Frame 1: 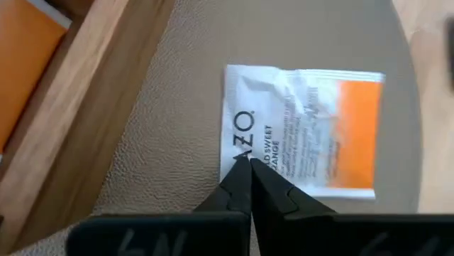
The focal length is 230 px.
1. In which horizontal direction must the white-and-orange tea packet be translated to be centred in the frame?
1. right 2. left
2
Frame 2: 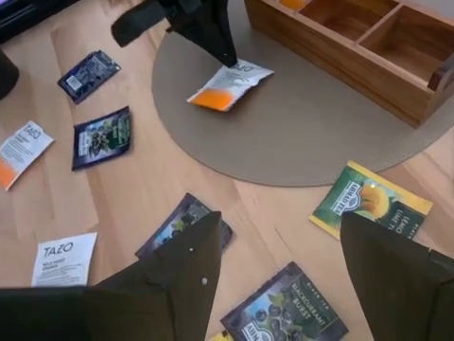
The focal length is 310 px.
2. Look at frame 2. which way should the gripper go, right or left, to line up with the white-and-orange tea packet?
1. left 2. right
1
